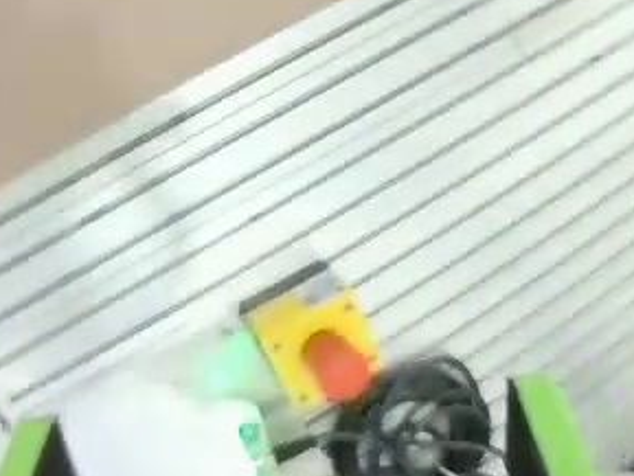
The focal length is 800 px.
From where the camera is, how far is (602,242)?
0.696 metres

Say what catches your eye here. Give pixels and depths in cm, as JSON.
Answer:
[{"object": "slatted plate", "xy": [450, 156], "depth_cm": 61.1}]

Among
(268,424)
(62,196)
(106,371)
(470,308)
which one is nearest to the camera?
(62,196)

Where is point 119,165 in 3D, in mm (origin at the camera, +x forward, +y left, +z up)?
(527, 133, 48)

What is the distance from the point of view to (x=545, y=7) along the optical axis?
0.598 meters

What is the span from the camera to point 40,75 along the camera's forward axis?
1.175 feet

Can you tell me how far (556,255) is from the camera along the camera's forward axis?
68.2 cm

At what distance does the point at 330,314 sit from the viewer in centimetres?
55.2

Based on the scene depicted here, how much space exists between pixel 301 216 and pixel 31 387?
237 millimetres

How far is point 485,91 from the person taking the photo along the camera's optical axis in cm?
60.3

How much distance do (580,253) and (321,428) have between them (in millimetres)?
277

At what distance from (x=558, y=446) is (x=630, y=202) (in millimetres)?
629

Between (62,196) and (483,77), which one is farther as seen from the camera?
(483,77)

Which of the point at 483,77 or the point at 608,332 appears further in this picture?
the point at 608,332

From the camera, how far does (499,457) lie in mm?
674

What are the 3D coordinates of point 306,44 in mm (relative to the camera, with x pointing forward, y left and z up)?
(543, 7, 134)

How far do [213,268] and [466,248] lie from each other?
20.9cm

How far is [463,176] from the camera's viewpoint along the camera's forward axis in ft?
2.039
